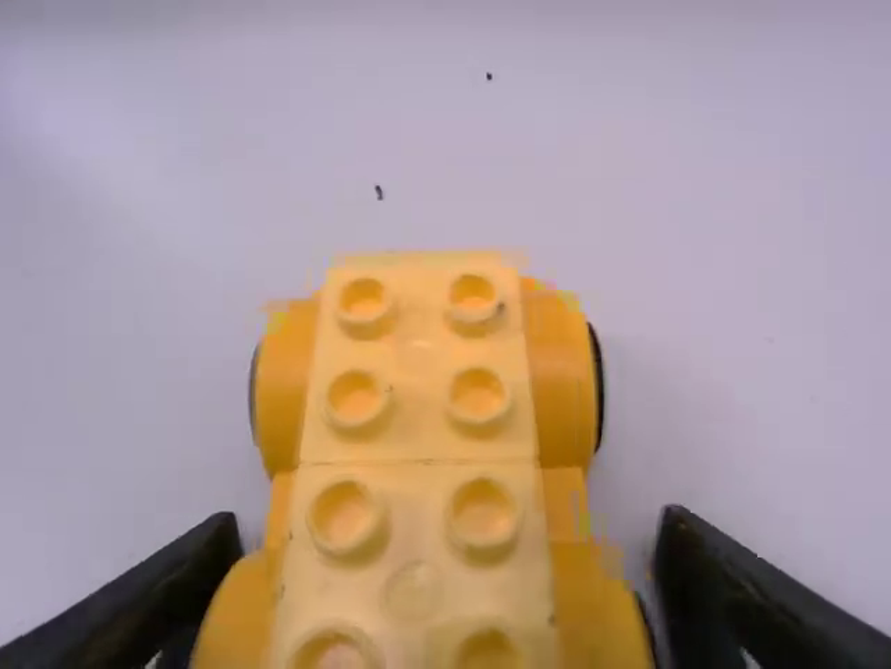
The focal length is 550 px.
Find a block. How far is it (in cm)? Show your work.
Pixel: (415, 567)
Endpoints: (283, 565), (549, 565)
Apparent size = 549 - 283 = 266 px
Actual size: about 3.0 cm
Depth = focal length * actual size / apparent size = 550 * 3.0 / 266 = 6.2 cm
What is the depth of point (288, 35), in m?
0.212
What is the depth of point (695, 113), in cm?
17.3
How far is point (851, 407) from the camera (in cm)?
11.4
